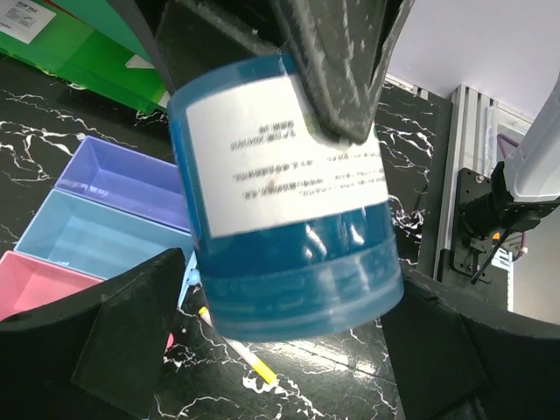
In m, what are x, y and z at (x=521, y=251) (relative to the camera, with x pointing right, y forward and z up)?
(0.410, 0.577, -0.066)

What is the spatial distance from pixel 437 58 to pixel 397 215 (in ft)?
1.198

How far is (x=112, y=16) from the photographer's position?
42.2 cm

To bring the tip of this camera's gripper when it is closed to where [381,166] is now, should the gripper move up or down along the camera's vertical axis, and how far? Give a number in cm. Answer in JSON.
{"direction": "up", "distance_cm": 3.3}

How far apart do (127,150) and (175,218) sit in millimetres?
105

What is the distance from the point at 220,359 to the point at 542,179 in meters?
0.431

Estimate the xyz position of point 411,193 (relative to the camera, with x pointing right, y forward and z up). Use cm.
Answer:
(21.9, 57.2, 3.3)

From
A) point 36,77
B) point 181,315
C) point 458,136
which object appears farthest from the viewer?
point 458,136

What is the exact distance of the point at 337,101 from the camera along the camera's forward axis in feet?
0.267

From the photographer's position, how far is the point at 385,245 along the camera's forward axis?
0.316 feet

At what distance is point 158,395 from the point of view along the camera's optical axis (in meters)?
0.378

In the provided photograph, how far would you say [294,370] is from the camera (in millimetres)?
423

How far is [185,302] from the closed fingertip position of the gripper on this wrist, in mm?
309

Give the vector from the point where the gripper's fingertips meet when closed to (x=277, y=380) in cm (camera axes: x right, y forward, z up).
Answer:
(-0.2, 26.5, -18.5)

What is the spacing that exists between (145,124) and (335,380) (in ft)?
1.438

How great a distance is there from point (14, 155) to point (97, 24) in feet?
0.645

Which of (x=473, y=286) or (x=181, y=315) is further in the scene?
(x=473, y=286)

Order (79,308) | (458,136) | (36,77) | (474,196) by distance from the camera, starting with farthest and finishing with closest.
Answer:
(458,136) → (474,196) → (36,77) → (79,308)

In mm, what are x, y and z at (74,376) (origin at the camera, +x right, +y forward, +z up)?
(-43, 71, -34)

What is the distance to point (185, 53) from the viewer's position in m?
0.131

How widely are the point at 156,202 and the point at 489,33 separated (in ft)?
2.124

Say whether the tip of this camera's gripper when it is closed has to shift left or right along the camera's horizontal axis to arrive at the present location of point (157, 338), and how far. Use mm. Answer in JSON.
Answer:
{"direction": "left", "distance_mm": 41}

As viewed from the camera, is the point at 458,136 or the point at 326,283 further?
the point at 458,136

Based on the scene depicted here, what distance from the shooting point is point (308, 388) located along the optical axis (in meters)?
0.419

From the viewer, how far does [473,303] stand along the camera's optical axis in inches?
3.56

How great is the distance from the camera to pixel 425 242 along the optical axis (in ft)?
1.797

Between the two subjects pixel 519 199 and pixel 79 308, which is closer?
pixel 79 308
